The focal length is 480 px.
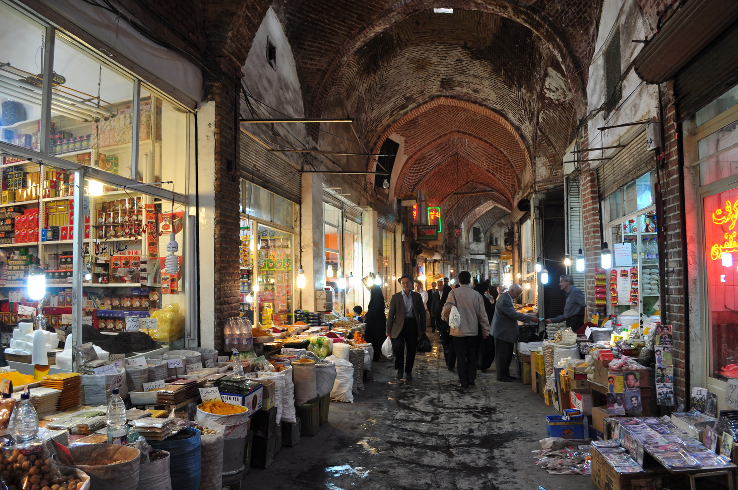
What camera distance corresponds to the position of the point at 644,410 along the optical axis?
185 inches

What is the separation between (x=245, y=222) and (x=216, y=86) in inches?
91.4

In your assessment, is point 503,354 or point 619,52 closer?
point 619,52

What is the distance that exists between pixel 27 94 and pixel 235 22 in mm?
3020

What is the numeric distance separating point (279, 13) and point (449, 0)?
329cm

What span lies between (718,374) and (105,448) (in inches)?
186

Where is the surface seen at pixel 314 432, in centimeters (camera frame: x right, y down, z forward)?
(-62, 212, 545)

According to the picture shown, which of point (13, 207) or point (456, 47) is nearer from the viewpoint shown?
point (13, 207)

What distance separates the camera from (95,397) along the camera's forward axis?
4016 mm

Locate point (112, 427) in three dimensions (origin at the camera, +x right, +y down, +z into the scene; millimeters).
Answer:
(-1538, 1094, 2893)

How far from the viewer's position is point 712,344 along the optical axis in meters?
4.28

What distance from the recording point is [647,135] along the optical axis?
16.6ft

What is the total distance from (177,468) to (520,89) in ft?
40.8

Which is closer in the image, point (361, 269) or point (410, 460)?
point (410, 460)

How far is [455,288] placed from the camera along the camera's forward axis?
8492mm

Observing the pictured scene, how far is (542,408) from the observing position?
21.2ft

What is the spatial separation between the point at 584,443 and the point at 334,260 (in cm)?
885

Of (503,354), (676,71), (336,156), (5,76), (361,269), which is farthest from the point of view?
(361,269)

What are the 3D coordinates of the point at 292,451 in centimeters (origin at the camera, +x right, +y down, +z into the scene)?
(-78, 211, 493)

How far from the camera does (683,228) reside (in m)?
4.54

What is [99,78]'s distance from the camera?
4766 millimetres

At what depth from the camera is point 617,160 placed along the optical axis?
737cm

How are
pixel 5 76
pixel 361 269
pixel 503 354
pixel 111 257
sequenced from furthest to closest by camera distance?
pixel 361 269 > pixel 503 354 > pixel 111 257 > pixel 5 76
